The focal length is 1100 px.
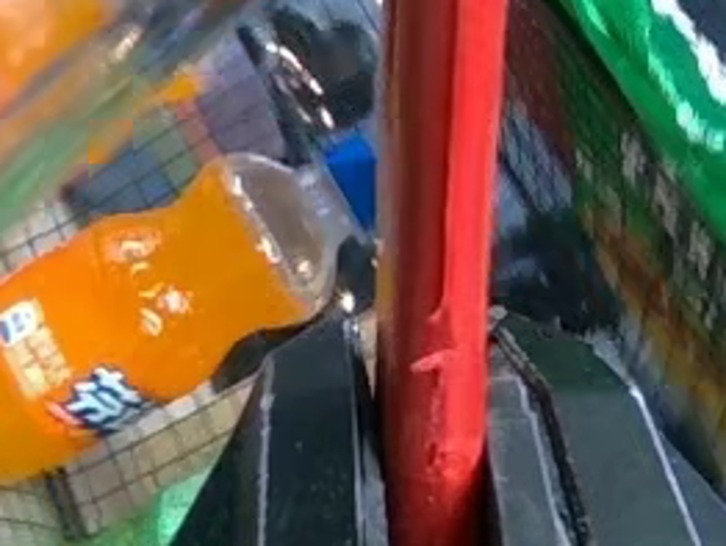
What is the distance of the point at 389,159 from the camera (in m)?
0.066

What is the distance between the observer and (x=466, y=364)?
6.8 centimetres

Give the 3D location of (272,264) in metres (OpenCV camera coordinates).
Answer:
(-0.026, -0.003, 0.327)

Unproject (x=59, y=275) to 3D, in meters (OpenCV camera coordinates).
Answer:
(-0.092, 0.001, 0.331)

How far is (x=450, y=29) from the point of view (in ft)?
0.207

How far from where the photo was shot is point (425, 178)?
65mm

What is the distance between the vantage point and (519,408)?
0.247 feet

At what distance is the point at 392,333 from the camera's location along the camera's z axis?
0.224 ft

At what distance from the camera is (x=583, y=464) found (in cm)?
7.0

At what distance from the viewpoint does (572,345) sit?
82 millimetres

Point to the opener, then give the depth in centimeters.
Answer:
[447,87], 6.4 centimeters

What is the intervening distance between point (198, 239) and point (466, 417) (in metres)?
0.266

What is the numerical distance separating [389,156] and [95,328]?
270 millimetres

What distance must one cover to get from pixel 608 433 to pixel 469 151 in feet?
0.072
